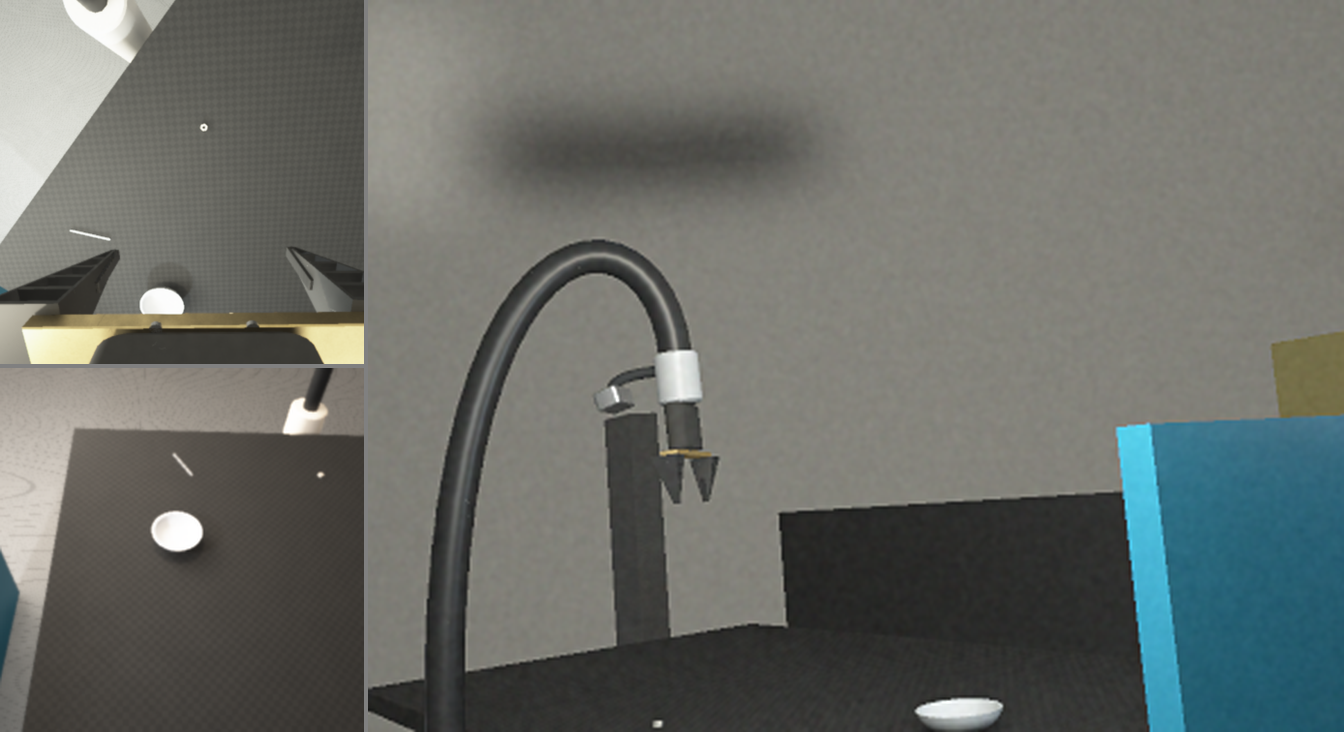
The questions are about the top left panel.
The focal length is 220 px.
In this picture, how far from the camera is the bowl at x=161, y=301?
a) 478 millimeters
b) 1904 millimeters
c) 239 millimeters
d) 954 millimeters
a)
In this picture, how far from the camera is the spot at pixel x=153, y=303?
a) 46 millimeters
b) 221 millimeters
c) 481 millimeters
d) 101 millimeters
c)
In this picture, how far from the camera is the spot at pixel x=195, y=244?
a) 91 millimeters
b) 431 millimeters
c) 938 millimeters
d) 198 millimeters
b)
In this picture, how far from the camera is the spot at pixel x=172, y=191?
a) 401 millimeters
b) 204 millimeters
a)
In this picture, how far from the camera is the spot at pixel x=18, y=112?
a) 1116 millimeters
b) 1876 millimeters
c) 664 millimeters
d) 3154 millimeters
a)
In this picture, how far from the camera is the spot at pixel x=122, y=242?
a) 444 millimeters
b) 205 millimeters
a)
